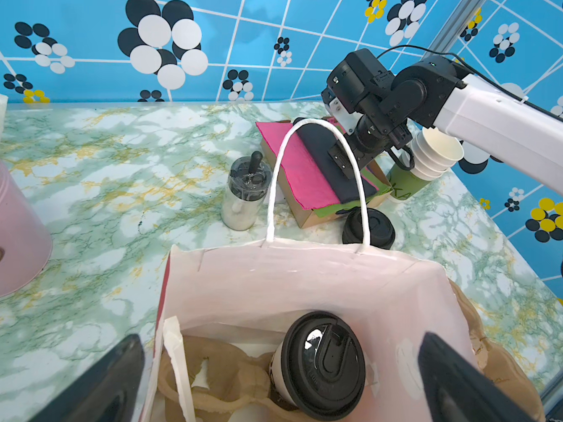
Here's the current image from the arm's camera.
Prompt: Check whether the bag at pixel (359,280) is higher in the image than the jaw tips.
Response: Yes

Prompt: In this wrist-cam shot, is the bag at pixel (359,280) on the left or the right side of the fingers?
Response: Right

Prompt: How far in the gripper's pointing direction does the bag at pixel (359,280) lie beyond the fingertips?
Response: 0.126 meters

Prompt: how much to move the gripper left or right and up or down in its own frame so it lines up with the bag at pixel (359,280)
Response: 0.073 meters right, then 0.094 meters down

